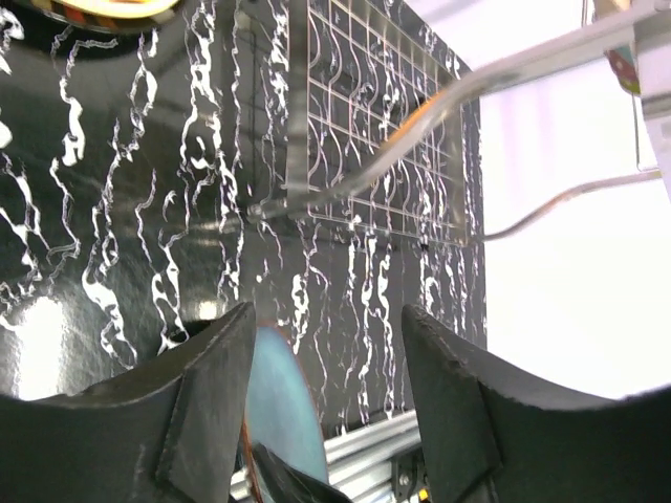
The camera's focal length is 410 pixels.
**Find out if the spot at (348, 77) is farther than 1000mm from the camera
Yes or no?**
No.

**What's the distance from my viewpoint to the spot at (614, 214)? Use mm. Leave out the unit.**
778

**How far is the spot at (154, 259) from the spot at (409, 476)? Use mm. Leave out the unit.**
494

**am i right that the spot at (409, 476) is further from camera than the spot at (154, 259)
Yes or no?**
Yes.

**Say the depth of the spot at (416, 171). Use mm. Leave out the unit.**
710

